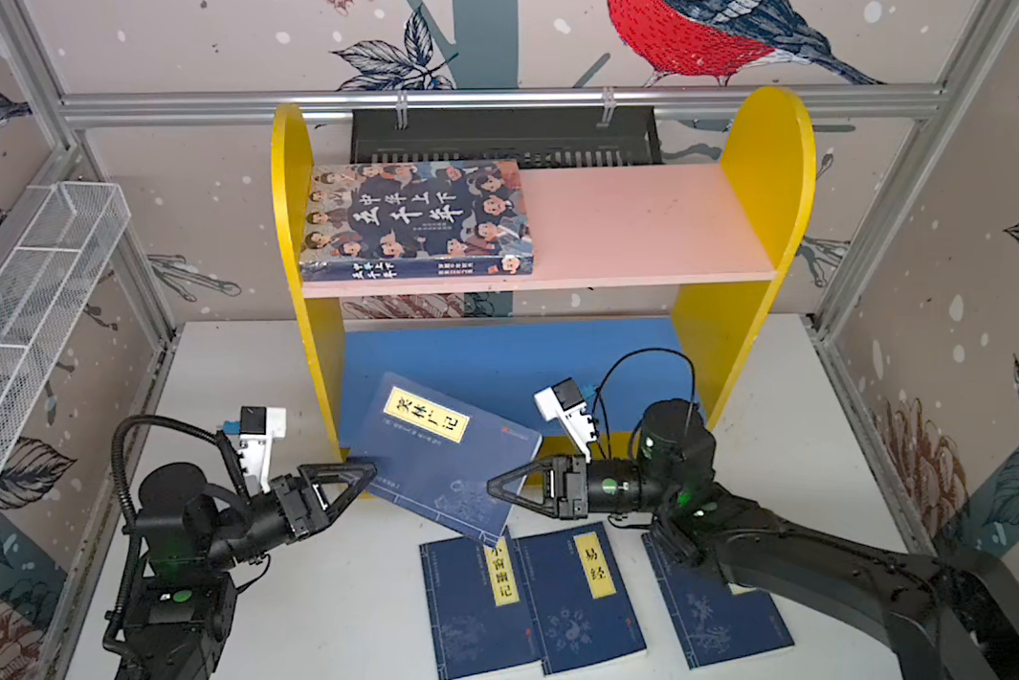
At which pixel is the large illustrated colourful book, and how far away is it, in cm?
(385, 219), 73.0 cm
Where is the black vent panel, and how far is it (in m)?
(603, 140), 0.953 m
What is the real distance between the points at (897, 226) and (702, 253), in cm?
54.9
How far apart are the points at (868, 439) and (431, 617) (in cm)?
77.1
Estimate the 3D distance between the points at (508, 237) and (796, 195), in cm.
27.9
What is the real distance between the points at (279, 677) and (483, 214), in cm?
62.0
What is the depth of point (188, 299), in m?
1.227
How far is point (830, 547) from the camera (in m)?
0.558
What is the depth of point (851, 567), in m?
0.525
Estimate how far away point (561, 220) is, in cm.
77.3
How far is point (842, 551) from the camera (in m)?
0.548
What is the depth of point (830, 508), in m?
0.993
